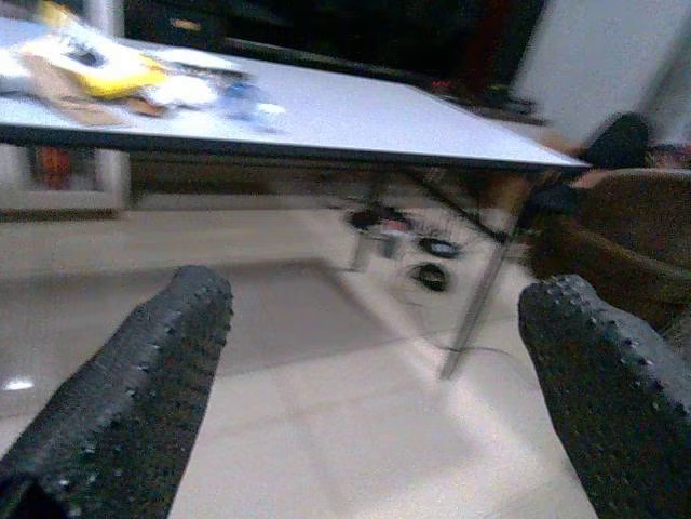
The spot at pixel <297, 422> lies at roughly 105cm from the camera.
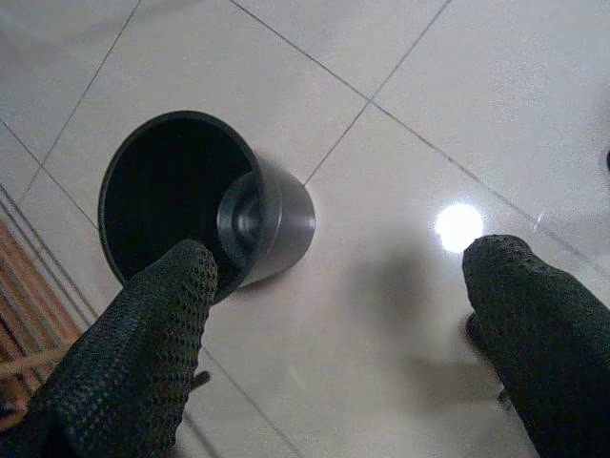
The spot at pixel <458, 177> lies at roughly 60cm from the camera.
